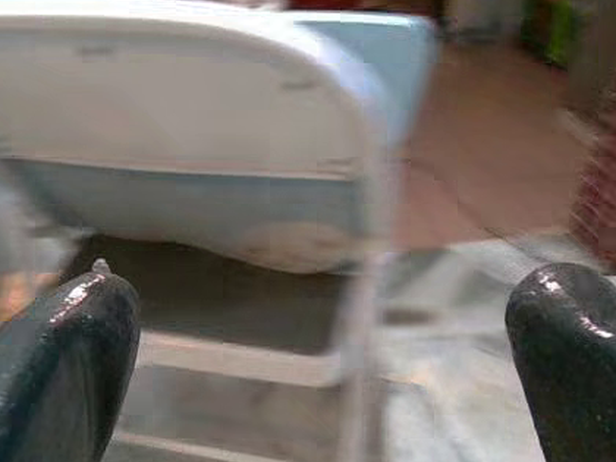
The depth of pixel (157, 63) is 42.6 cm.
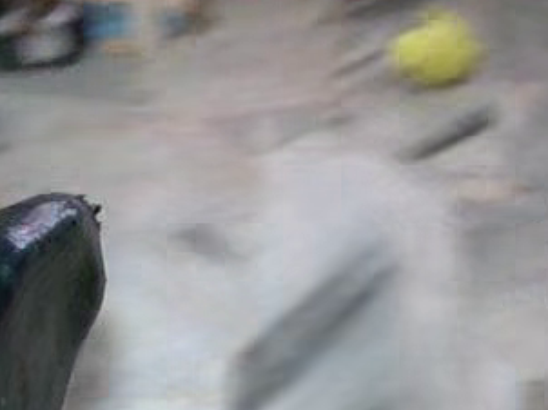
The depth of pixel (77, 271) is 9.2 cm.
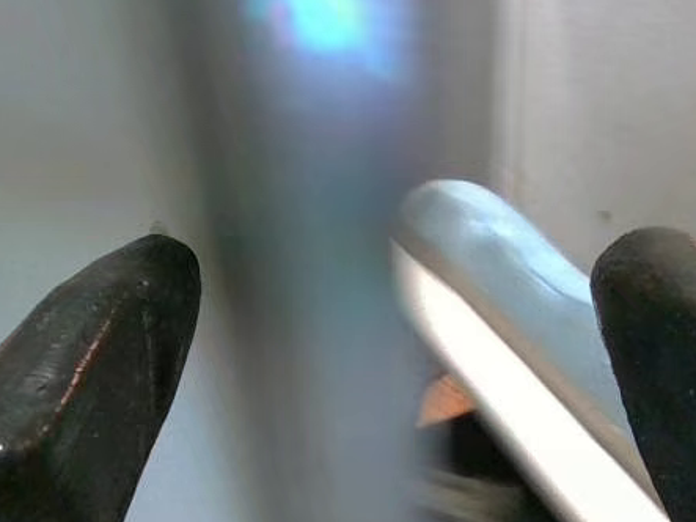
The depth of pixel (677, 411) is 7.8 cm.
